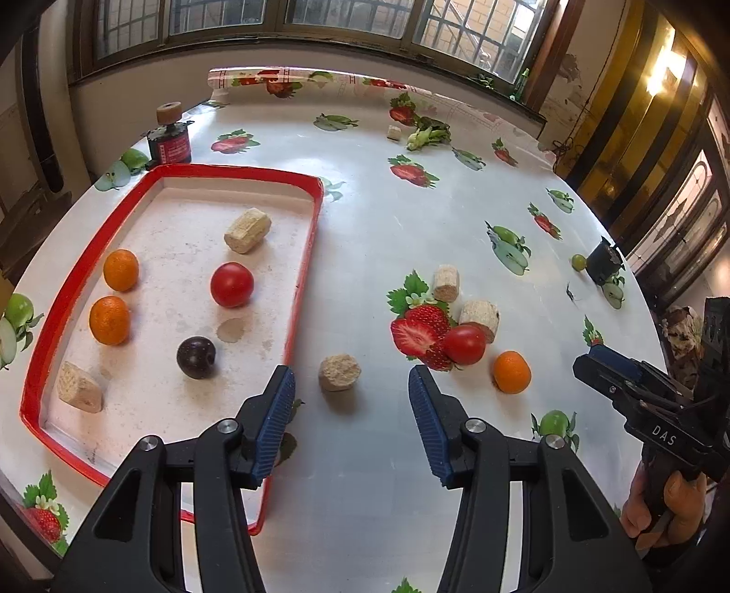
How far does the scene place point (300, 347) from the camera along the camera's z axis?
19.5cm

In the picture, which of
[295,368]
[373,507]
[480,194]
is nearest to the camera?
[373,507]

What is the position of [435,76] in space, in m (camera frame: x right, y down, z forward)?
(0.380, -0.997, 0.921)

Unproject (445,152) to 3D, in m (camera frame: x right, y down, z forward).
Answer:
(0.178, -0.277, 0.457)

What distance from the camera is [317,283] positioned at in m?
0.23

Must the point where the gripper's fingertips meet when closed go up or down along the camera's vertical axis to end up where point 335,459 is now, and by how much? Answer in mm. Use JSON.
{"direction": "down", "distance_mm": 65}

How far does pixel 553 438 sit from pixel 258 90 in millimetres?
664

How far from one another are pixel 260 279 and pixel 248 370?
7.7 centimetres

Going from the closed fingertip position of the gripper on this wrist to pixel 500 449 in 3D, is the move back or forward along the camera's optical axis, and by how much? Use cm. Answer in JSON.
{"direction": "back", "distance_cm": 6.7}

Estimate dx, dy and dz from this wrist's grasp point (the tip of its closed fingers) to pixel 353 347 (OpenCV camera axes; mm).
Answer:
(3, 0, 73)

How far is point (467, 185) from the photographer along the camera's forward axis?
0.39 meters

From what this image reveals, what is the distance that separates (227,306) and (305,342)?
63mm

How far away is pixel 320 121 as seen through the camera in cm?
43.8

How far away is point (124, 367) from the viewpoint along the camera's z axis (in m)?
0.15

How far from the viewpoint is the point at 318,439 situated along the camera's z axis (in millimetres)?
161

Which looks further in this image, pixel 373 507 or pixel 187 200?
pixel 187 200

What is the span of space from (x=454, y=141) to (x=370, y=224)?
401 millimetres

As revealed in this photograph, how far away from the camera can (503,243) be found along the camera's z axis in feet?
1.06

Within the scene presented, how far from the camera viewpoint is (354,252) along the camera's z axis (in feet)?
0.84

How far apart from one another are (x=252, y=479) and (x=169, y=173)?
1.075 feet

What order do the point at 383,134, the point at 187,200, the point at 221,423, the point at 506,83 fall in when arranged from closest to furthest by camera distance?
the point at 221,423, the point at 187,200, the point at 383,134, the point at 506,83

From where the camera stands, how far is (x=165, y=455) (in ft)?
0.20

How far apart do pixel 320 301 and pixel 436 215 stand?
194 mm

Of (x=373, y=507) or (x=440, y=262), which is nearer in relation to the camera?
(x=373, y=507)

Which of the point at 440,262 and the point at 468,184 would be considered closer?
the point at 440,262

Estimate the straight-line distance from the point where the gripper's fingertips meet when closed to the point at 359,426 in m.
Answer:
0.06

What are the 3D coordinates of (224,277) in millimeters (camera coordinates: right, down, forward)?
(-88, -15, 182)
